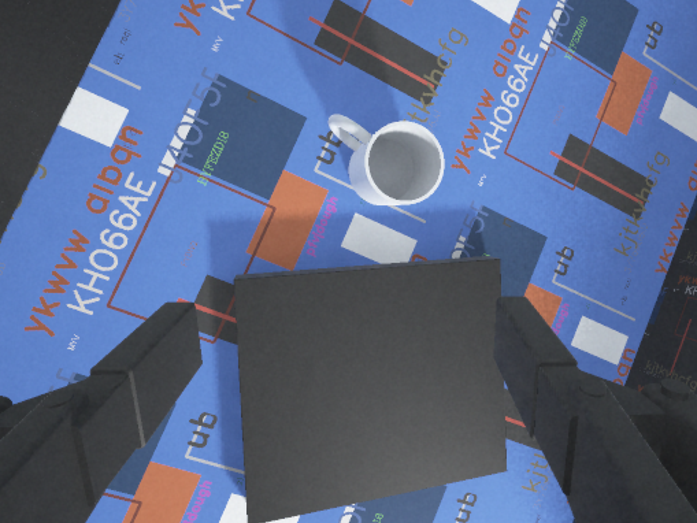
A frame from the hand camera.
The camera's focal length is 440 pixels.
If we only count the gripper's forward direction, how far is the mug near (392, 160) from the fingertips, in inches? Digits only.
12.6

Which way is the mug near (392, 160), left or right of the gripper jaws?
right

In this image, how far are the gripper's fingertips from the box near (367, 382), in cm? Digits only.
30.4

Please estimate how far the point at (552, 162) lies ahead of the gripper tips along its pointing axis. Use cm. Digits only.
36.6

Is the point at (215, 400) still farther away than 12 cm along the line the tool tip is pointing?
Yes.

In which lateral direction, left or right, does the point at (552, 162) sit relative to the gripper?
right

